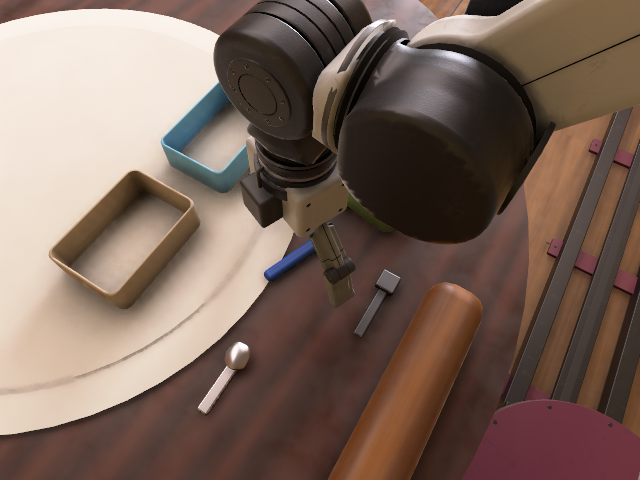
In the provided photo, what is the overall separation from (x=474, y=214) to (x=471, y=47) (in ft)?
0.268

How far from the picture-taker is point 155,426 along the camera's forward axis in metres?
0.433

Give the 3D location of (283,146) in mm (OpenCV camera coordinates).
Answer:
(-24, -62, 309)

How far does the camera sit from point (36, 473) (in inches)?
16.20

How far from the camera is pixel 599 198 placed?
1.403 meters

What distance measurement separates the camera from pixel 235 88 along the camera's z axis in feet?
0.896

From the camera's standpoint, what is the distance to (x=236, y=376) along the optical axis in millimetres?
456

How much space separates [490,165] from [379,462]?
27.8 centimetres

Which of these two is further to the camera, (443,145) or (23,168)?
(23,168)

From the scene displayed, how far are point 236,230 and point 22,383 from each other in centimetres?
25.4

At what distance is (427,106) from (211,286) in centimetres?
35.0

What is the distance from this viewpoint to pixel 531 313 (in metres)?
1.262

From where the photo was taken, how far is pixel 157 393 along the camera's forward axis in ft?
1.465

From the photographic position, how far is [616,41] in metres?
0.188

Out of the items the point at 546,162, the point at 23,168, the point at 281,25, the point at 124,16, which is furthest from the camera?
the point at 546,162

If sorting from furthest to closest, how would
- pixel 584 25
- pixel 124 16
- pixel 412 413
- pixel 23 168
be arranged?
pixel 124 16 → pixel 23 168 → pixel 412 413 → pixel 584 25

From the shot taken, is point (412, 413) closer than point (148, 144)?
Yes

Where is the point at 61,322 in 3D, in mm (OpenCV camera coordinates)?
(-262, 84, 470)

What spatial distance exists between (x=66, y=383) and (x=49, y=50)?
1.564 ft

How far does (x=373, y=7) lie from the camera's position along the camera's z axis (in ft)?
2.397

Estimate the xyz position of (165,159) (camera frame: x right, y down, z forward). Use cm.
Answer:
(-19.0, -9.9, 57.1)

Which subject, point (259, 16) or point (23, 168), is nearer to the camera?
point (259, 16)

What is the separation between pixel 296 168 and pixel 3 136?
1.516 ft
